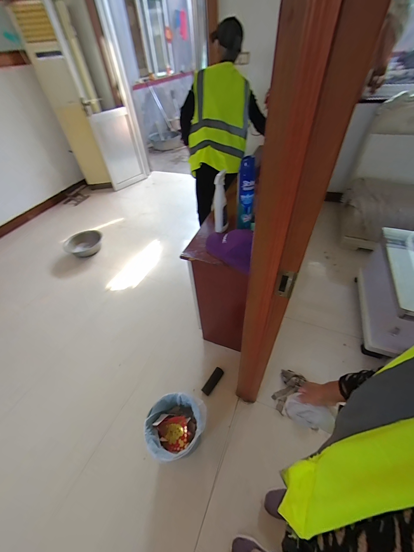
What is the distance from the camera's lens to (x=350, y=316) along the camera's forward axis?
1.444m

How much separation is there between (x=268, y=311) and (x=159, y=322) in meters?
1.575

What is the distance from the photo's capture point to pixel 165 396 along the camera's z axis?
1.034 meters

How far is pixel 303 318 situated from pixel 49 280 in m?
2.217

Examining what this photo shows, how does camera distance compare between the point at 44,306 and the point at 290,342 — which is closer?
the point at 290,342

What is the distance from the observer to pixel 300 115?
0.291 metres

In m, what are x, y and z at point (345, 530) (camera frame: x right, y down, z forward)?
(0.128, 0.236, 0.203)

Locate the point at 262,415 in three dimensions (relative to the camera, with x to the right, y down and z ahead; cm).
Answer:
(29.9, 74.8, 117.5)

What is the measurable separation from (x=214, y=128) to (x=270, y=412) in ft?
5.721

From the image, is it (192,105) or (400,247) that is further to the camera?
(192,105)

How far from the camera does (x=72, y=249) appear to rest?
7.108ft

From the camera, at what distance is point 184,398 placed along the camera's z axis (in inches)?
40.25

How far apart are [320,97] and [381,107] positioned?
251.6 cm

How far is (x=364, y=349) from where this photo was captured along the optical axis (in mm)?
1353

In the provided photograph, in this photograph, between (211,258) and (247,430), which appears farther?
(247,430)

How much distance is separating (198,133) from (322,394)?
1568 millimetres

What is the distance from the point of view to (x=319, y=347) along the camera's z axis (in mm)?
1384

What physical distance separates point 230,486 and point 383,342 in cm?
107.8

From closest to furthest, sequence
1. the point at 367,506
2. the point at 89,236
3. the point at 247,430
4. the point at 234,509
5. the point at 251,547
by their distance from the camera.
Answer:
1. the point at 367,506
2. the point at 251,547
3. the point at 234,509
4. the point at 247,430
5. the point at 89,236

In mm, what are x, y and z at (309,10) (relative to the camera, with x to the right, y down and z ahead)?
(107, -277, 229)

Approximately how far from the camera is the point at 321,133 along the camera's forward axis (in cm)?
29.8

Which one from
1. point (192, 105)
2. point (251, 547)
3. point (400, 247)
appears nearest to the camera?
point (251, 547)

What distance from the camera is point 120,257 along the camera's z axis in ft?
7.641
